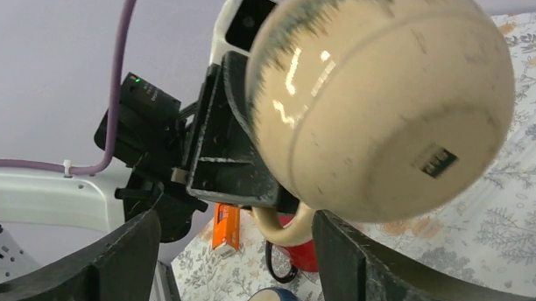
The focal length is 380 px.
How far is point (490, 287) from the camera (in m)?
0.35
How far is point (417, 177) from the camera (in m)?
0.13
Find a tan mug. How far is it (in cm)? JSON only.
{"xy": [382, 79], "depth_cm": 11.4}
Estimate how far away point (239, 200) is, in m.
0.21
